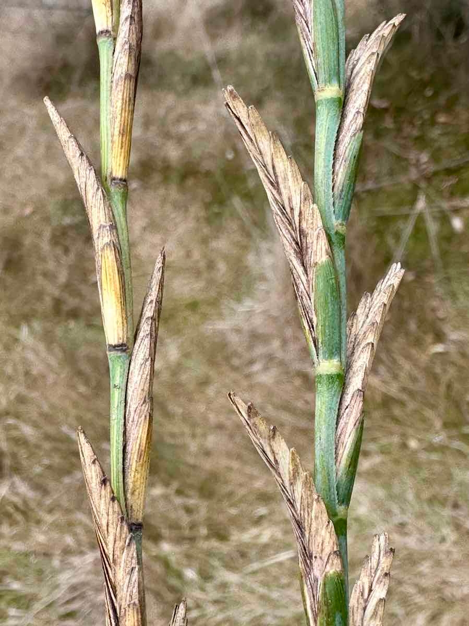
- the spot at pixel (x=314, y=250) depth from viewpoint: 6.5 cm
- measured depth of the spikelet near (x=284, y=204): 6.6 cm
- the spot at pixel (x=143, y=359) observed depth: 6.6 cm
- the spot at pixel (x=328, y=305) distance from lens: 6.5 cm
